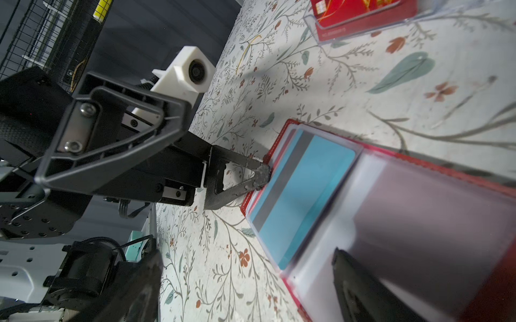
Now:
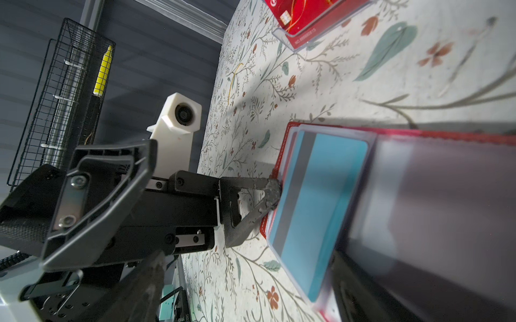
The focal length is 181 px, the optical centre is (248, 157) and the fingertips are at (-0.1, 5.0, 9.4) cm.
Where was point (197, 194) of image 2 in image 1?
[188, 153]
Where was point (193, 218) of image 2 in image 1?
[180, 174]
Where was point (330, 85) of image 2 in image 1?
[344, 89]
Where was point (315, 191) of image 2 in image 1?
[301, 184]
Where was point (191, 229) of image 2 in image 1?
[176, 183]
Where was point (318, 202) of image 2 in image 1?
[301, 195]
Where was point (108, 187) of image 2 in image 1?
[116, 124]
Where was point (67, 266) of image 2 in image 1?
[66, 189]
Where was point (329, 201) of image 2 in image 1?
[311, 196]
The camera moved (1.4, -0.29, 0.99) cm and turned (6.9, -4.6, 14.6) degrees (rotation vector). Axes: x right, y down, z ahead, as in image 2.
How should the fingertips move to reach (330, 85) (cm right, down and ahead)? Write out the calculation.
Same point in image 1: (344, 89)
Lens distortion: small
Without the rotation = (344, 89) rotated by (-6.9, 4.6, -14.6) degrees = (341, 87)
Shift in x = 341 - 330 = 11 px
Pixels from centre = 341 - 248 = 93 px
Depth = (focal length * move right - pixels from centre * move ahead) / shift = (181 * 1.4 - 93 * 0.99) / 11 = (253.4 - 92.07) / 11 = 161.33 / 11 = 14.7 cm
Right of the camera ~ 6.6 cm
Down from the camera ~ -5.4 cm
Offset = (right, down, depth) - fingertips = (6.6, -5.4, 14.7) - (-0.1, 5.0, 9.4) = (6.7, -10.4, 5.3) cm
Between the fingers? no
